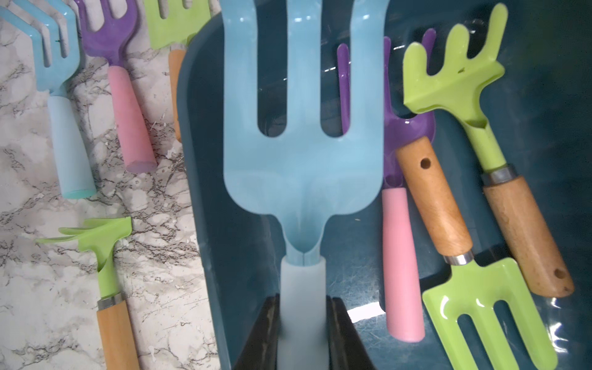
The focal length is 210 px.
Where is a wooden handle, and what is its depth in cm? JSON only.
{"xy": [416, 156], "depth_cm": 14.5}
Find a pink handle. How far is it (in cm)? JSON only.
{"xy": [132, 133], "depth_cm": 19.8}
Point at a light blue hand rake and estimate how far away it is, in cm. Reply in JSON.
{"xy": [75, 176], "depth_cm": 21.0}
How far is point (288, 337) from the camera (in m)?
0.076
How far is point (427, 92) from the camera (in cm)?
15.6
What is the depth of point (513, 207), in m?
0.145
